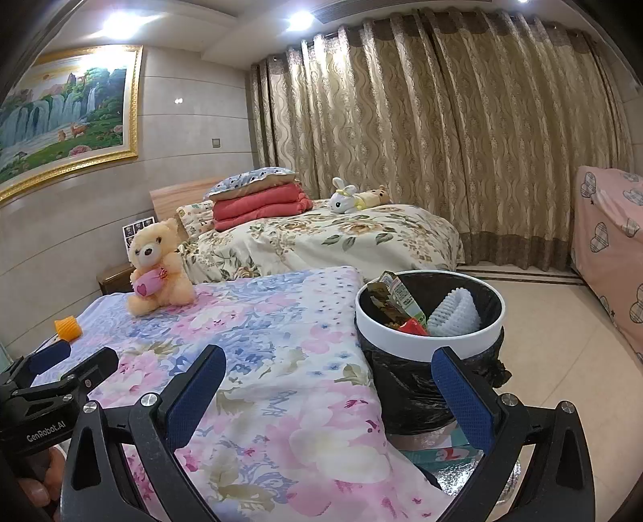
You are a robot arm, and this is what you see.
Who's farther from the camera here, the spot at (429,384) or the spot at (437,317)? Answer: The spot at (437,317) is further.
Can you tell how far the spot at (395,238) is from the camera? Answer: I'd say 79.8cm.
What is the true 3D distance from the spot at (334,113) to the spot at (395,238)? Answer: Around 157.9cm.
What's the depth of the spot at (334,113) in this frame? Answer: Around 176.3cm.
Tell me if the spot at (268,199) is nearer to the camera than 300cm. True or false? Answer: true
